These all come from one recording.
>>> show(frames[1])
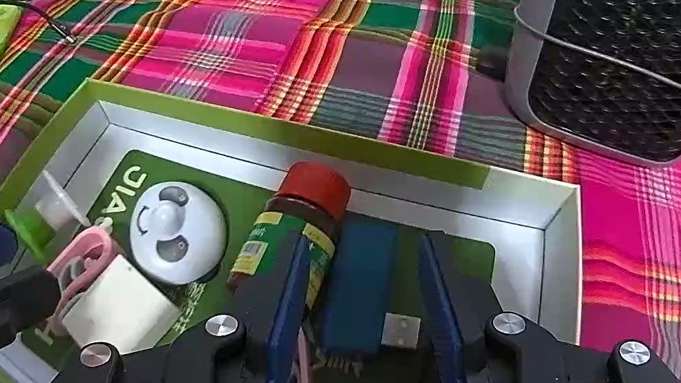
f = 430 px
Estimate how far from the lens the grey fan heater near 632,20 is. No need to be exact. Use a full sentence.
The range from the camera to the grey fan heater near 632,20 is 6 inches.
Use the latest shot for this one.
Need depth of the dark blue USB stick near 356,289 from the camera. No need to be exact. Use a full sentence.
The dark blue USB stick near 356,289 lies at roughly 6 inches from the camera.
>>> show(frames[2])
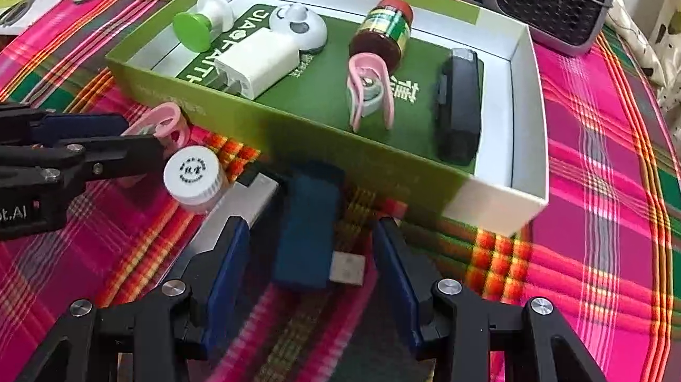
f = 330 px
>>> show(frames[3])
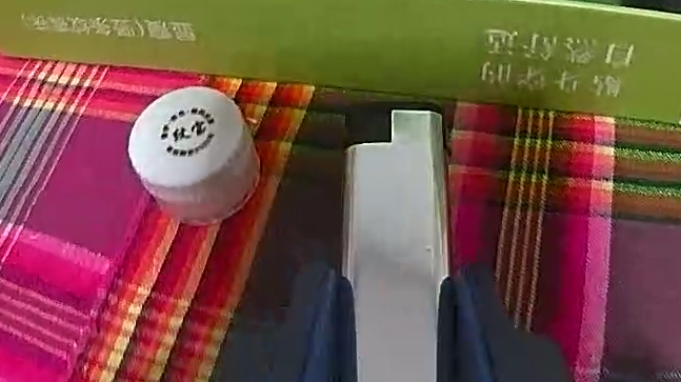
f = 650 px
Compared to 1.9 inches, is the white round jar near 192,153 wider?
no
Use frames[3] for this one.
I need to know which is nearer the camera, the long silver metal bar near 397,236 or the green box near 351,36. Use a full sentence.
Of the long silver metal bar near 397,236 and the green box near 351,36, nearest the camera position is the long silver metal bar.
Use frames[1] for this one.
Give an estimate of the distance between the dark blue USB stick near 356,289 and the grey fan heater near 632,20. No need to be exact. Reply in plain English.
Straight-line distance, the dark blue USB stick near 356,289 to the grey fan heater near 632,20: 6 inches.
